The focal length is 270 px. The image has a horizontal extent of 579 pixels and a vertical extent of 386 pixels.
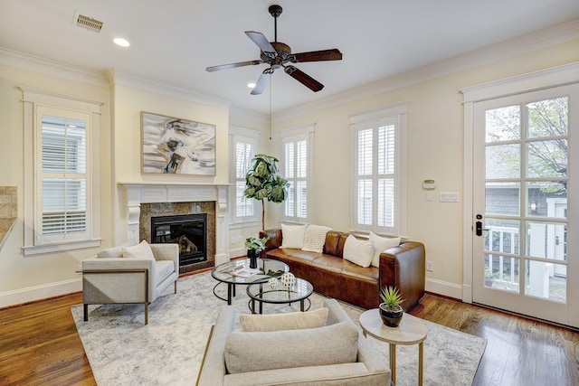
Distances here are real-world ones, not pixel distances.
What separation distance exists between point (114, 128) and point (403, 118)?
4029mm

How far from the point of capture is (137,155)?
3.93 metres

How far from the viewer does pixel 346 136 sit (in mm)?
4516

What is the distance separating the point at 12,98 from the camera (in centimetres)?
323

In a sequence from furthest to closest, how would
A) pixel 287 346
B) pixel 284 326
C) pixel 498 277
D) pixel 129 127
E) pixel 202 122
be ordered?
pixel 202 122
pixel 129 127
pixel 498 277
pixel 284 326
pixel 287 346

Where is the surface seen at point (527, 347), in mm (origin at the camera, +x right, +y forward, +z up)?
(2096, 2383, -1360)

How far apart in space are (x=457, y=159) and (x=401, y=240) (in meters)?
1.23

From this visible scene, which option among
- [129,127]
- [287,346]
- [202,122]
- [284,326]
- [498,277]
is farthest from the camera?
[202,122]

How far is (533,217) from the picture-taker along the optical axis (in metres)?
2.88

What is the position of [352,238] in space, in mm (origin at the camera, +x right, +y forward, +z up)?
(890, 3838, -641)

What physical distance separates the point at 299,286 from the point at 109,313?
6.96 ft

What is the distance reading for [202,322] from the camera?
282 cm

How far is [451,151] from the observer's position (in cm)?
341

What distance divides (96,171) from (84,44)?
159cm

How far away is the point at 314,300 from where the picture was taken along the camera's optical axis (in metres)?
3.41

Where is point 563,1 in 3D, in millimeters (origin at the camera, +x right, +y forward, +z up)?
(2343, 2320, 1642)

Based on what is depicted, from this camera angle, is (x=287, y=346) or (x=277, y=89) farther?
(x=277, y=89)

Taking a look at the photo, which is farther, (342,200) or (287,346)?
(342,200)

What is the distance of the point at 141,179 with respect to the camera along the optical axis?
3.97 meters

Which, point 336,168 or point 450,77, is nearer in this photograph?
point 450,77

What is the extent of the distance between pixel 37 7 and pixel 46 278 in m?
3.07

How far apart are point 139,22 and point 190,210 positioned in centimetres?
276

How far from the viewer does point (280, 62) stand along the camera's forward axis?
2.43m
